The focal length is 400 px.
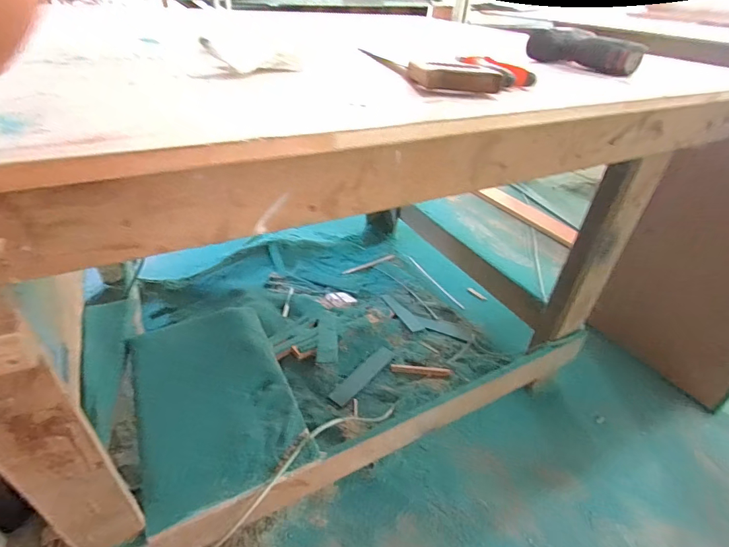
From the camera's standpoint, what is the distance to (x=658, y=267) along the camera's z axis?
4.102 feet

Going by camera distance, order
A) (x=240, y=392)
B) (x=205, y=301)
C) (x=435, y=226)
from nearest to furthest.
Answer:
(x=240, y=392) < (x=205, y=301) < (x=435, y=226)

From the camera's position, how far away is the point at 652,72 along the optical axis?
2.095ft

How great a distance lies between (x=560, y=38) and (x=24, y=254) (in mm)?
795

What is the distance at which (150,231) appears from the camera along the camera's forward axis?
356 millimetres

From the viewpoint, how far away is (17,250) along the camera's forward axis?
0.314 m

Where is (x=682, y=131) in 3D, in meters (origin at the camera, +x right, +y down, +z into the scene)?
(0.558, -0.248, 0.695)

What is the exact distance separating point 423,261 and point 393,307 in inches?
14.59

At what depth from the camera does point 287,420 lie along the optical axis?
2.508ft

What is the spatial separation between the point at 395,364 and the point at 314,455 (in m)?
0.484

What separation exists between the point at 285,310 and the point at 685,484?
111.3cm

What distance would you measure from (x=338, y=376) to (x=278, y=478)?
1.412ft

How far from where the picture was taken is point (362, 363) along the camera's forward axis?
1.148m

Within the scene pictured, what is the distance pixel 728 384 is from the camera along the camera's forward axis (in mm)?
1041

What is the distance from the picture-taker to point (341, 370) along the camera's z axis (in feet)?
3.688

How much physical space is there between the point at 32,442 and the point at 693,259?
1482mm

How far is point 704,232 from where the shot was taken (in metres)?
1.070

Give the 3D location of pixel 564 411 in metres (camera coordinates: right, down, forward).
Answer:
(0.542, 0.373, 1.074)

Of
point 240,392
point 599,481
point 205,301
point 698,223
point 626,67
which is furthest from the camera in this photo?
point 205,301

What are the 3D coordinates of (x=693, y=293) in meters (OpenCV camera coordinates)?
(0.941, 0.058, 1.132)

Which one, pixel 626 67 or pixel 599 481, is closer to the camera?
pixel 626 67

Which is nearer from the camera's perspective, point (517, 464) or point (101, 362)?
point (101, 362)
